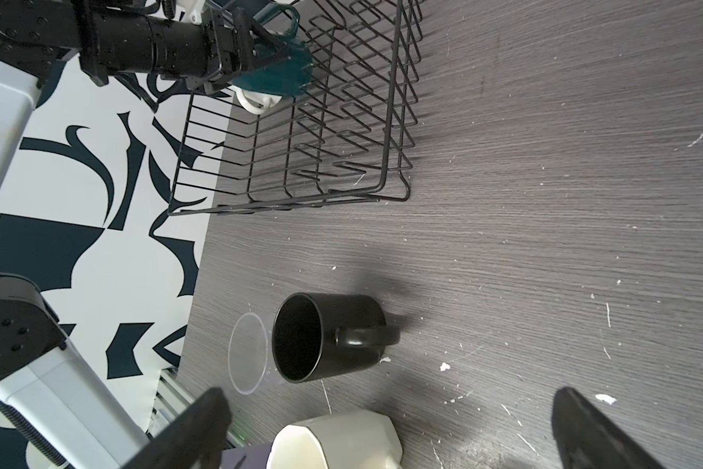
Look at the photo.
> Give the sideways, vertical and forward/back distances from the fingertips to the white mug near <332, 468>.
I'd say 5.5 centimetres to the left, 20.9 centimetres down and 9.7 centimetres forward.
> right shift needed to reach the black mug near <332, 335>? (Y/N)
N.
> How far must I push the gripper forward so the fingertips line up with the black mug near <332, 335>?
Around 18.1 centimetres forward.
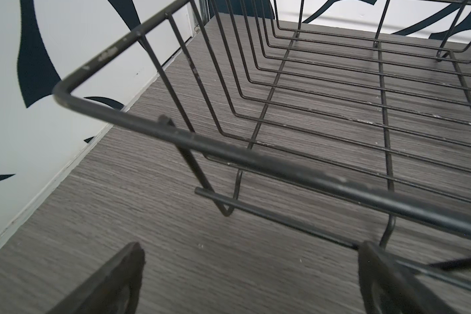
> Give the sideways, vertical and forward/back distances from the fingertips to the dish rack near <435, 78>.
I'd say 23.8 centimetres to the right, 1.6 centimetres up and 21.3 centimetres forward.
